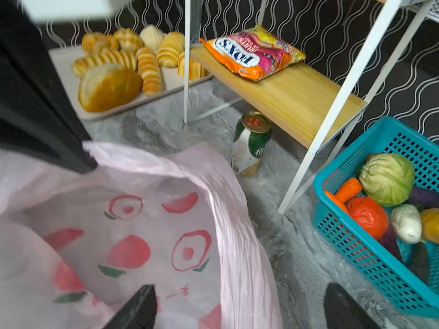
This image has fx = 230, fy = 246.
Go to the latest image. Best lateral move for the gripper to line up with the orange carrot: right.
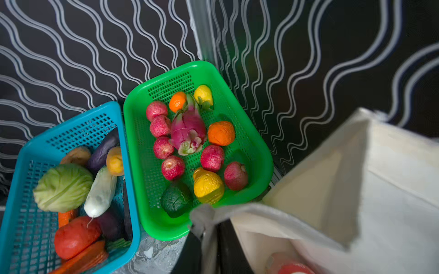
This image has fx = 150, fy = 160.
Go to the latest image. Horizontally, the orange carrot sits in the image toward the left.
